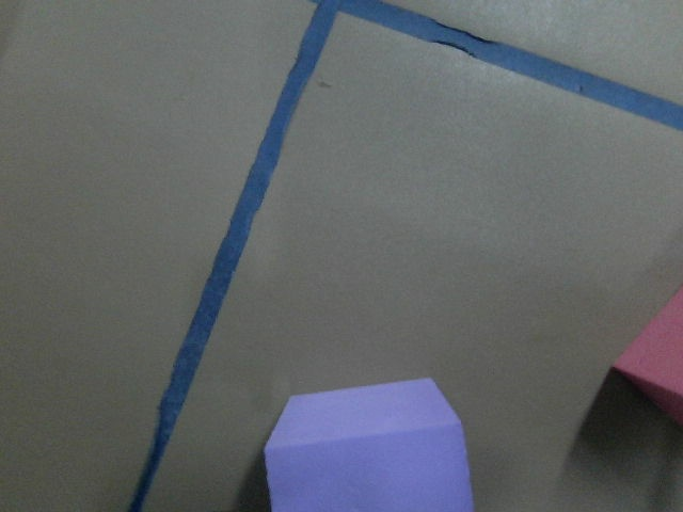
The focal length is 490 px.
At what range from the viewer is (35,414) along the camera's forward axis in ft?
0.695

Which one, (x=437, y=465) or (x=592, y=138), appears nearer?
(x=437, y=465)

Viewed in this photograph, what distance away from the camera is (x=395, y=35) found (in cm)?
20.9

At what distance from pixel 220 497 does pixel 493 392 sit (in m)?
0.123

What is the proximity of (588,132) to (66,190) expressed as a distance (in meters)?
0.223

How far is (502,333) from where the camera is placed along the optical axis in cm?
20.5

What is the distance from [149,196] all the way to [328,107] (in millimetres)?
85

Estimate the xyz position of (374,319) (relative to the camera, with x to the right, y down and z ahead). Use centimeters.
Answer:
(1.3, 2.7, 20.7)

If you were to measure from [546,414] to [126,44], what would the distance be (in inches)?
9.37

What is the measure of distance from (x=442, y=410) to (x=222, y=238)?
11.4 cm

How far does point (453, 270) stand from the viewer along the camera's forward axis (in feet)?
0.677

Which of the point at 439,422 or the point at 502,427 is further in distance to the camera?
the point at 502,427

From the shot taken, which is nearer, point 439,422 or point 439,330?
point 439,422

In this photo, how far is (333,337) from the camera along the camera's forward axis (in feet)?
0.681

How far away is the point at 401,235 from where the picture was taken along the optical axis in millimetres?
207

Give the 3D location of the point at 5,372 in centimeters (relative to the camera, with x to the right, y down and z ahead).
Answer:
(-14.6, 5.1, 21.3)

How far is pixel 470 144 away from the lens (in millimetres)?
207

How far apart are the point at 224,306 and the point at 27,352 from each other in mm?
89

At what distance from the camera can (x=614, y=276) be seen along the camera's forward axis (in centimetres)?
20.4

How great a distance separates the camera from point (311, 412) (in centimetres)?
17.9

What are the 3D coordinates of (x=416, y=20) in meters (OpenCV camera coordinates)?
(0.031, -0.099, 0.209)
